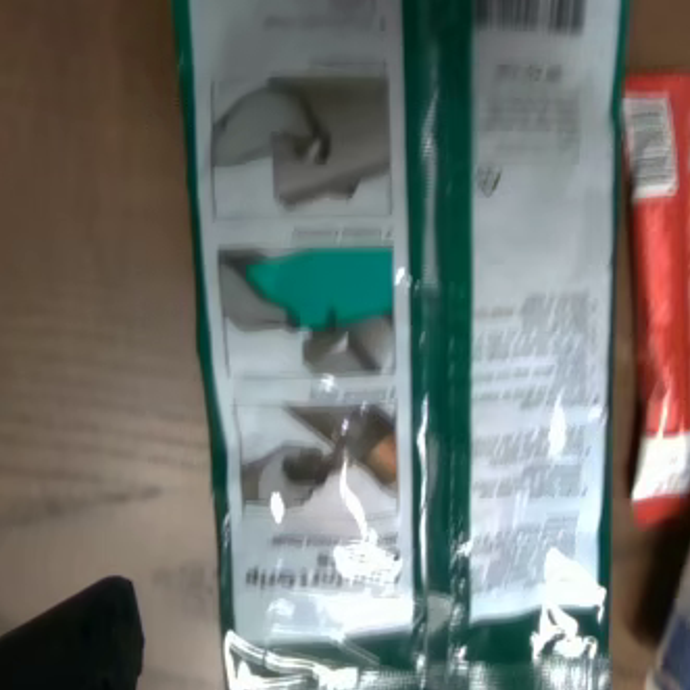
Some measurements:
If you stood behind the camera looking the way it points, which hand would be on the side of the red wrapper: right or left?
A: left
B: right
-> B
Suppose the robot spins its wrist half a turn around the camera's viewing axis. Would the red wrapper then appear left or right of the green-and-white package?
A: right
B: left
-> B
